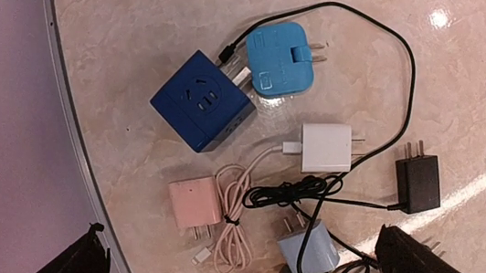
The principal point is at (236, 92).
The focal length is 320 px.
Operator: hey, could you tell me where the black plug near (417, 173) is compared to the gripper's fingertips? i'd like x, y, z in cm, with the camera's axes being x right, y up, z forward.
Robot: [15.7, -2.1, 15.4]
